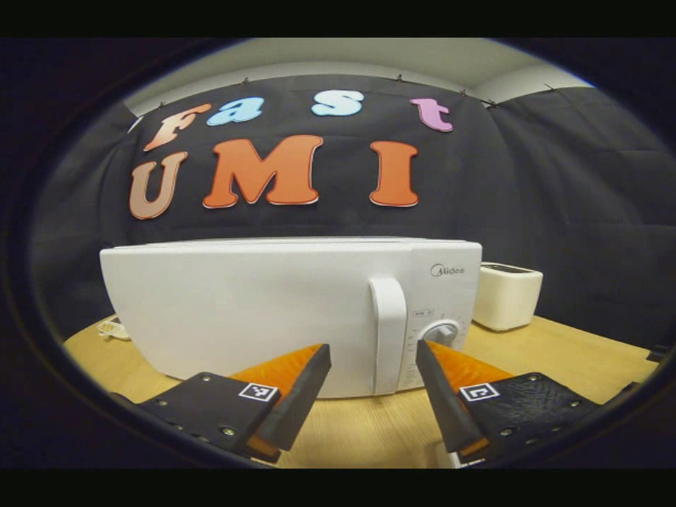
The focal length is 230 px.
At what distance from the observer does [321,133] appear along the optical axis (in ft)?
2.096

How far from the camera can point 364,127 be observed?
61.1 centimetres

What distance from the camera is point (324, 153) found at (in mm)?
634

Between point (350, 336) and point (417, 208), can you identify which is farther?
point (417, 208)

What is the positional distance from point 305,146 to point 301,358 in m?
0.705

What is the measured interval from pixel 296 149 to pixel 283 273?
64.0 cm

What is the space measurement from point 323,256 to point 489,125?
780 millimetres

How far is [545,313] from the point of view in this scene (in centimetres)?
41.7

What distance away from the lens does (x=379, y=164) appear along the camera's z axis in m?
0.586

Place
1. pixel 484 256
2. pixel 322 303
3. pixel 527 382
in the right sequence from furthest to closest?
pixel 484 256 > pixel 322 303 > pixel 527 382

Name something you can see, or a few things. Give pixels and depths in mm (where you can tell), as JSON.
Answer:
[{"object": "control dial", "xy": [441, 332]}, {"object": "microwave oven", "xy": [291, 310], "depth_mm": 163}, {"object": "door handle", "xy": [388, 334]}, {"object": "bench", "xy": [362, 429], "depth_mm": 137}]

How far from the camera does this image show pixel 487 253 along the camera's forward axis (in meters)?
0.490

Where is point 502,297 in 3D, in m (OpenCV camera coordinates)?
(0.251, 0.077, 0.272)

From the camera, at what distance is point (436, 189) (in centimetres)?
54.1

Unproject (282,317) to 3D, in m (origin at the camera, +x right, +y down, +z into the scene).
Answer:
(-0.044, 0.055, 0.164)

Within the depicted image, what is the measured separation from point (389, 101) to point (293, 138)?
14.41 inches

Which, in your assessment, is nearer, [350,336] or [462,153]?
[350,336]

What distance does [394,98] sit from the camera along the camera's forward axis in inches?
23.61
